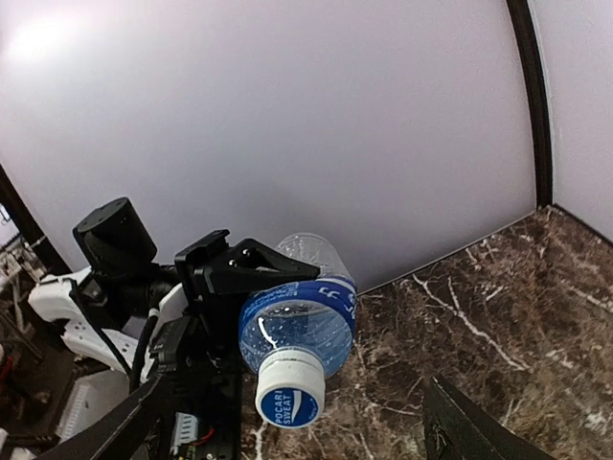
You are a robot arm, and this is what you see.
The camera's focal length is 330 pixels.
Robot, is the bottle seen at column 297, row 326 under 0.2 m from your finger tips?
yes
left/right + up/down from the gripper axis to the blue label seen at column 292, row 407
Move 3 mm left and 35 mm down.
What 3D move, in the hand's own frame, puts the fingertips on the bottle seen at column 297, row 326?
It's 1 mm left, 31 mm down and 69 mm forward in the gripper's frame.
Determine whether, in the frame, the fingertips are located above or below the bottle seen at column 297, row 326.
The fingertips appear below the bottle seen at column 297, row 326 in the frame.
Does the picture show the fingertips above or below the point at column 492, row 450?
In the picture, the fingertips are above the point at column 492, row 450.
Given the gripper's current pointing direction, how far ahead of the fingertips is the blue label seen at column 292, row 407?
20 mm in the pointing direction.
